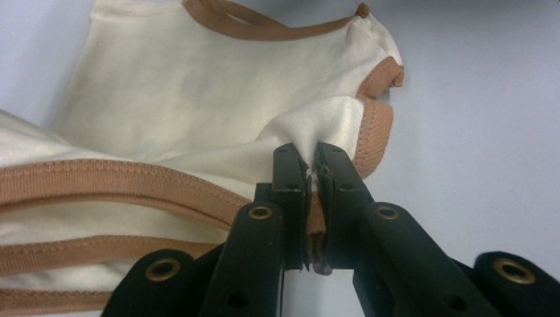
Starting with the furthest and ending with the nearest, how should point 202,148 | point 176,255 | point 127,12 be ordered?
point 127,12
point 202,148
point 176,255

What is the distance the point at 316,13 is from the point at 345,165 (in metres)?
0.16

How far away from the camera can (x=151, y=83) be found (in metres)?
0.21

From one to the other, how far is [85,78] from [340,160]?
0.745 feet

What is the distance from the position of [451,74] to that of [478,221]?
89 millimetres

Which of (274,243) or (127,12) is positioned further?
(127,12)

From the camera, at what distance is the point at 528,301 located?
4.9 cm

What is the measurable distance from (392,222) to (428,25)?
17.7 centimetres

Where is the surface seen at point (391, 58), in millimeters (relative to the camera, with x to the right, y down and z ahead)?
(66, -60, 170)

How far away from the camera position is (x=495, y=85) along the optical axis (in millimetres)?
169

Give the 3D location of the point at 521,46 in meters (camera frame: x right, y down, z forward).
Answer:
(0.149, -0.069, 0.176)

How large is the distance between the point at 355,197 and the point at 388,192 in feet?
0.29

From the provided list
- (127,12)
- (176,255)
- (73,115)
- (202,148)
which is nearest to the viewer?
(176,255)

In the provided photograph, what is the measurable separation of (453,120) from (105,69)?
251 mm

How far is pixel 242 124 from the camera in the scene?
18.7cm

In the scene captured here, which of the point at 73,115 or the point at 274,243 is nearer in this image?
the point at 274,243

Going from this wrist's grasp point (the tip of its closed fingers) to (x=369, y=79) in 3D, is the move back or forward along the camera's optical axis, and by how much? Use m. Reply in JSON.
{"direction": "forward", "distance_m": 0.054}

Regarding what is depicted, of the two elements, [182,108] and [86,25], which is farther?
[86,25]

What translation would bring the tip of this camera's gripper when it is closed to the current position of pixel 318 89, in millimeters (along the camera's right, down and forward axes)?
(15, -52, 69)

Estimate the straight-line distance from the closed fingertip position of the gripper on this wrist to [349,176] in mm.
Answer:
31

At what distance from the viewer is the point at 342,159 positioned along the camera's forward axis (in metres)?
0.09

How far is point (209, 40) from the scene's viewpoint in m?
0.21

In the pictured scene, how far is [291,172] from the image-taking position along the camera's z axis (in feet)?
0.29

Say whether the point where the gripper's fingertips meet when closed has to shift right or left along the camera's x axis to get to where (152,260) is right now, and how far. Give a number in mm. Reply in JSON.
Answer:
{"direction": "left", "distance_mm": 36}

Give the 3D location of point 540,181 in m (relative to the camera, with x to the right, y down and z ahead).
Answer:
(0.134, 0.012, 0.146)

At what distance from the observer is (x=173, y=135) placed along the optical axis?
0.633 ft

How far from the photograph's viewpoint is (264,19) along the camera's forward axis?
21.5 centimetres
